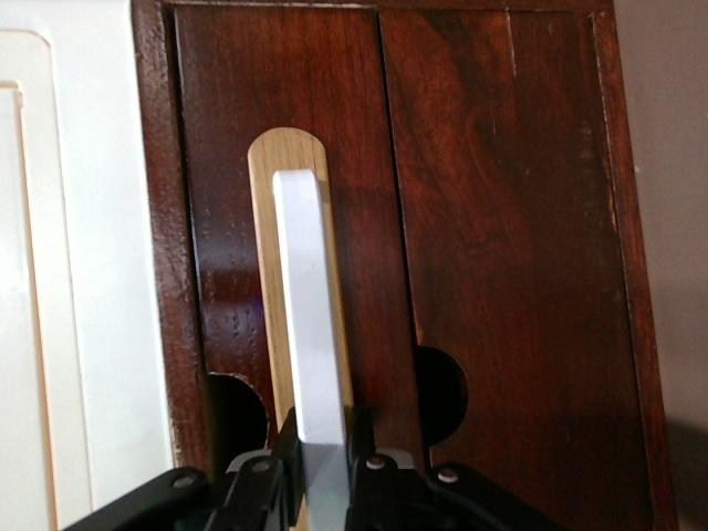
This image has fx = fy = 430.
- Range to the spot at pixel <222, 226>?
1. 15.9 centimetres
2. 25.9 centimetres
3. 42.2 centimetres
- 1. 15.9 centimetres
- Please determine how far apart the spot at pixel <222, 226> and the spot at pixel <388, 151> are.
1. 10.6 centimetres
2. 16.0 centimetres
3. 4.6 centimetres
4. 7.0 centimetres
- 4. 7.0 centimetres
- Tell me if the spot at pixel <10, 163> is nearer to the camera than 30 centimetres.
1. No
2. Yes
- 2. Yes
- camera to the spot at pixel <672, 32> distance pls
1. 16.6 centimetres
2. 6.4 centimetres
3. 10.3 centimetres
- 1. 16.6 centimetres
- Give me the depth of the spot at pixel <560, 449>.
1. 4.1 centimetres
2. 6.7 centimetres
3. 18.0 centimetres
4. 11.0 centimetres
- 3. 18.0 centimetres
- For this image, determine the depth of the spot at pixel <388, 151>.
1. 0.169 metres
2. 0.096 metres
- 1. 0.169 metres
